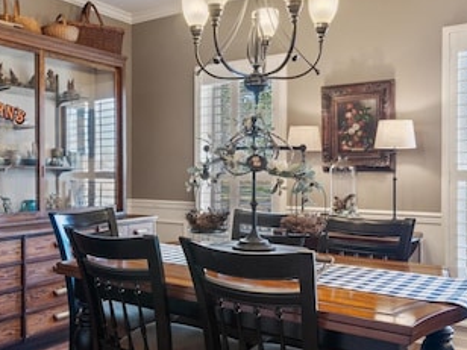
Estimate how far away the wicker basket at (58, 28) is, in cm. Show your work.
Endpoints: (42, 27), (79, 37)
Actual span ~ 29.6 cm
Span in the image = sqrt((79 - 42)**2 + (37 - 27)**2) = 38 px
Focal length ~ 510 px
Depth = focal length * actual span / span in the image = 510 * 29.6 / 38 = 397.3 cm
